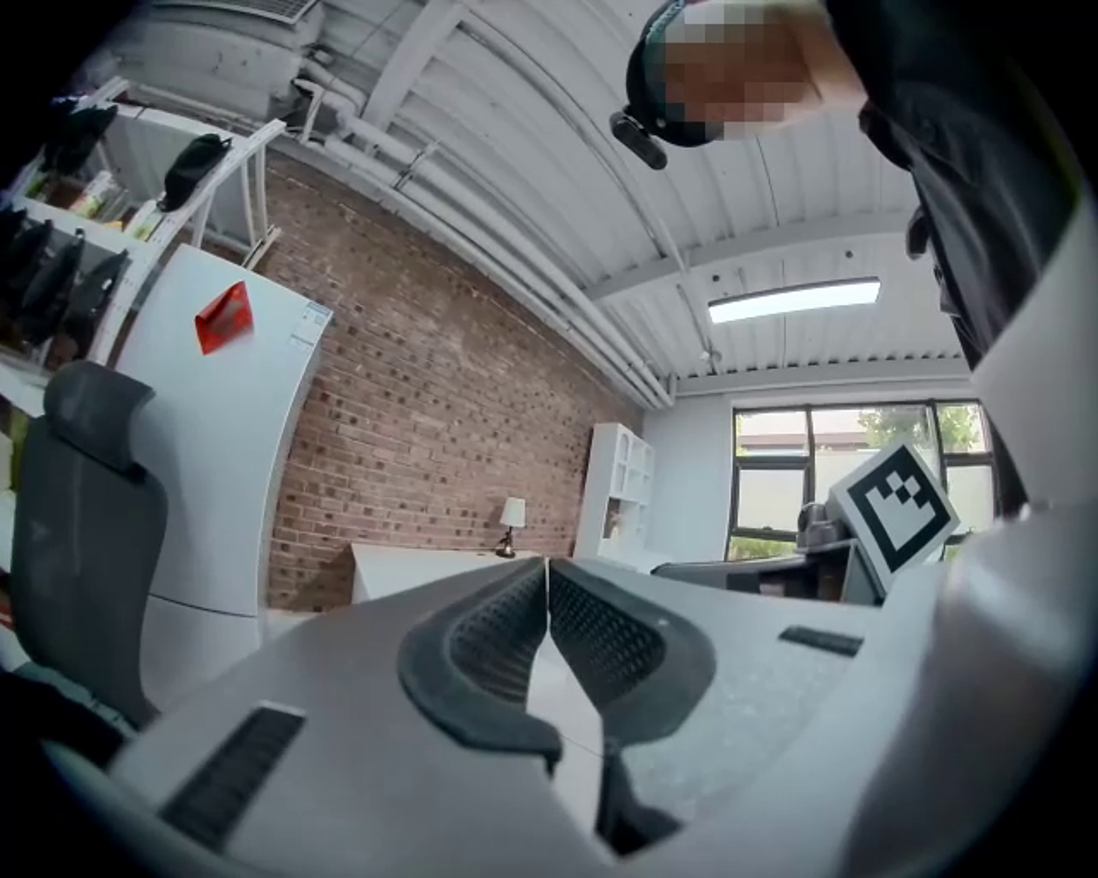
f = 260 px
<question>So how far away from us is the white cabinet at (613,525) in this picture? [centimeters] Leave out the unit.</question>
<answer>245.8</answer>
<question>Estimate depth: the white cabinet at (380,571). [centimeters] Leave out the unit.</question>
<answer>83.3</answer>
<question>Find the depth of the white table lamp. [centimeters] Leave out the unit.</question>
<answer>158.6</answer>
